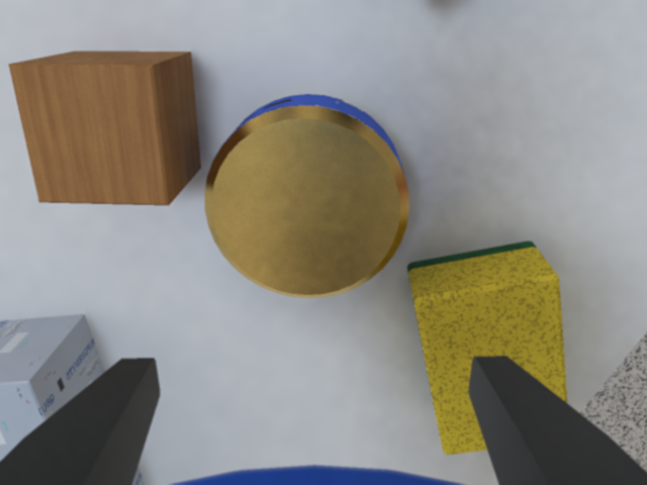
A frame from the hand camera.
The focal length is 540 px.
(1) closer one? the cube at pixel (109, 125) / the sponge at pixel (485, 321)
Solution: The cube
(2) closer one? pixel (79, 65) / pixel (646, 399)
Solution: Pixel (79, 65)
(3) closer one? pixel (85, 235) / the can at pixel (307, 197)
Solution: The can at pixel (307, 197)
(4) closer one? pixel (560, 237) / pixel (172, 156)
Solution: Pixel (172, 156)
